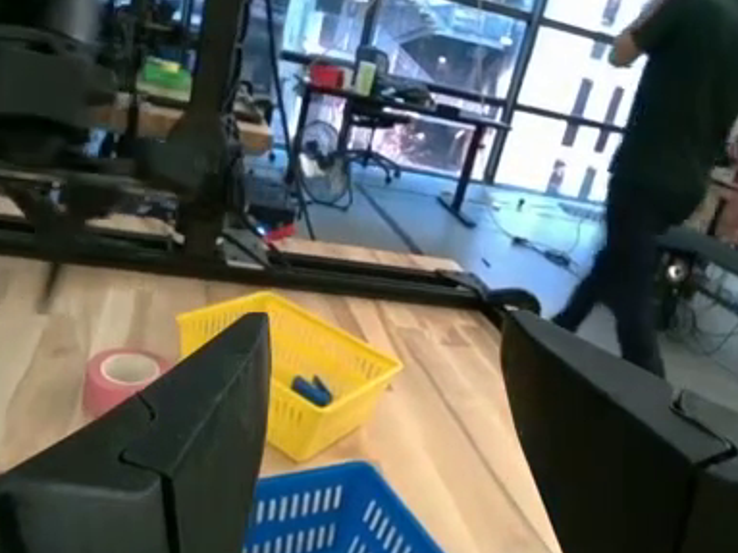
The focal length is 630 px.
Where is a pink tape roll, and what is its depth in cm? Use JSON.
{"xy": [124, 368], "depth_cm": 47.6}
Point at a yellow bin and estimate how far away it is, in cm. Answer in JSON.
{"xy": [316, 349], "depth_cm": 53.7}
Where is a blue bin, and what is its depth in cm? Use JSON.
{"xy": [338, 538], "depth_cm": 36.6}
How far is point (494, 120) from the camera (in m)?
4.61
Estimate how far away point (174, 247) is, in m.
0.72
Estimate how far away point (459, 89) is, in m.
4.56
